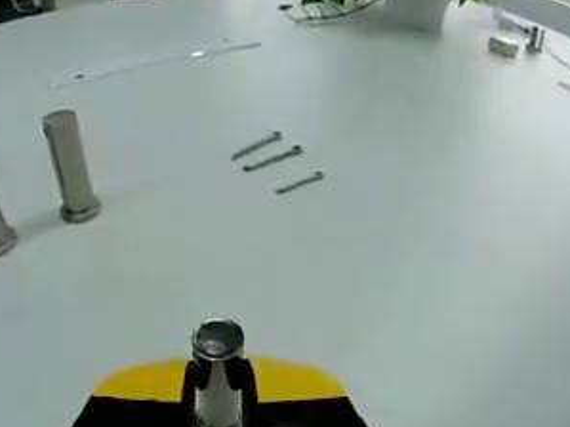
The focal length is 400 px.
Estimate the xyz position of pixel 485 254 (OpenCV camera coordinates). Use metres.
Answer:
(0.126, 0.027, 0.229)

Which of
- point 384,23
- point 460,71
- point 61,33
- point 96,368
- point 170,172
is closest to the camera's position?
point 96,368

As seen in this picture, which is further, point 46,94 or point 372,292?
point 46,94

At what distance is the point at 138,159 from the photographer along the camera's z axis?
275 millimetres

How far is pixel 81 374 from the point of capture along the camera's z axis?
0.14 metres

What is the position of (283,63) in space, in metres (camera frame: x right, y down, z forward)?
(0.002, -0.181, 0.467)

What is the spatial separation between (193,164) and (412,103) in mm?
254

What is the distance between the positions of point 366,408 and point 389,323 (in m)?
0.05

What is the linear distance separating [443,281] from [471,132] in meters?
0.22

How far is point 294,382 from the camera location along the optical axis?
3.65 inches

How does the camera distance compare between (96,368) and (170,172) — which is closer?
(96,368)

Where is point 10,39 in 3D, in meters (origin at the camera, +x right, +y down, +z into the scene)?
(-0.500, -0.323, 0.568)

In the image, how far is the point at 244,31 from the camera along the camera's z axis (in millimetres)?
594

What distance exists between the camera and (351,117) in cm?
36.0

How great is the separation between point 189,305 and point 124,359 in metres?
0.04

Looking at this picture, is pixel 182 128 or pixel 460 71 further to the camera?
pixel 460 71

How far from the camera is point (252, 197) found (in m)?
0.25

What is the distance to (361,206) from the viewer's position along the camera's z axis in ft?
0.84

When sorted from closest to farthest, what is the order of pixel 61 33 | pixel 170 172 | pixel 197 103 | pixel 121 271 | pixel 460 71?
pixel 121 271, pixel 170 172, pixel 197 103, pixel 460 71, pixel 61 33

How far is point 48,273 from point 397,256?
0.623 feet

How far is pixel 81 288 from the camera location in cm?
17.9

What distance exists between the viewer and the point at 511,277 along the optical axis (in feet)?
0.71

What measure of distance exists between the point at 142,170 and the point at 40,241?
89 millimetres
